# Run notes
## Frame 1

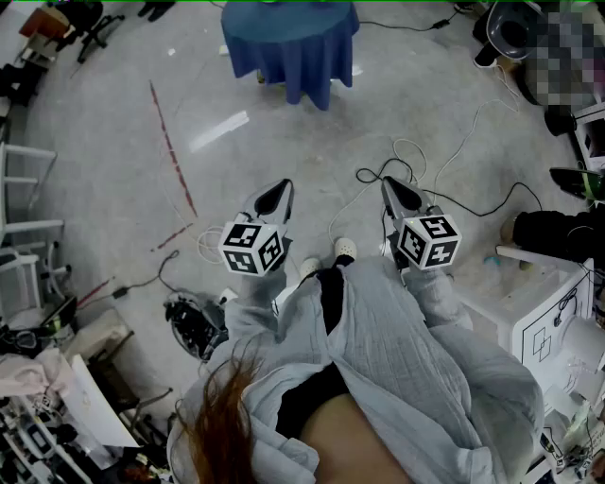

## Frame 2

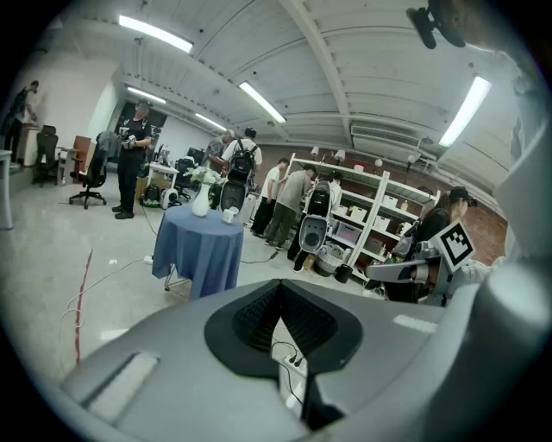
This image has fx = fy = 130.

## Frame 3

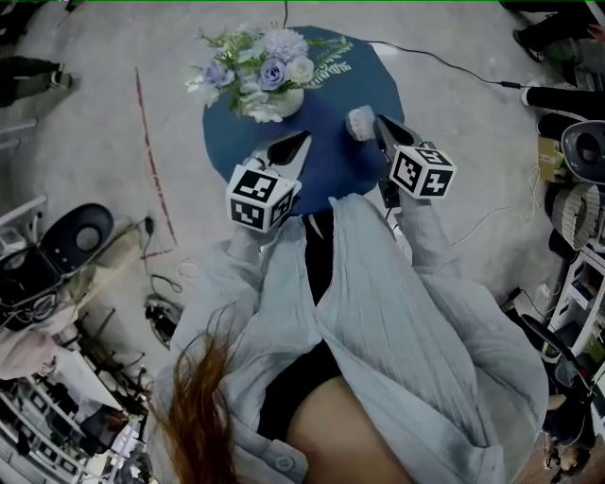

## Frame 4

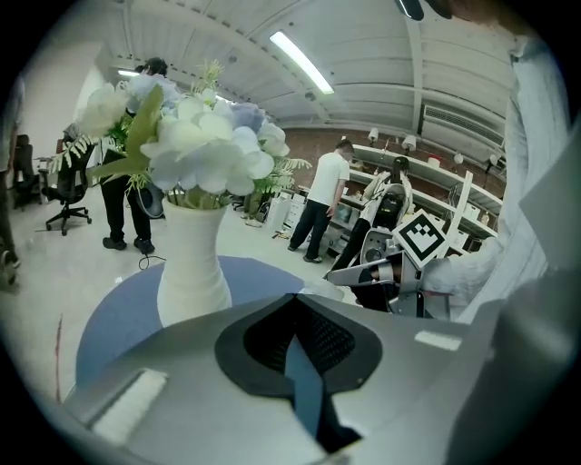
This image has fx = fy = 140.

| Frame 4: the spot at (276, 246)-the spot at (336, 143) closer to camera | spot at (276, 246) |
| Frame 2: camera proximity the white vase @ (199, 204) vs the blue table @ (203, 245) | blue table |
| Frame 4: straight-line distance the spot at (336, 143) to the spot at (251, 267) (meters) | 3.24 |
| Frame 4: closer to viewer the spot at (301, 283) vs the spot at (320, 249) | spot at (301, 283) |
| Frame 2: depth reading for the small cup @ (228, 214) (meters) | 0.82 |
